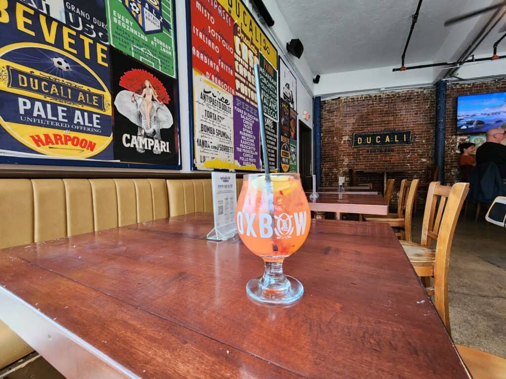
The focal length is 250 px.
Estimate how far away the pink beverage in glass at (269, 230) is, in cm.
41.3
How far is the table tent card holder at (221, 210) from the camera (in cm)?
83.7
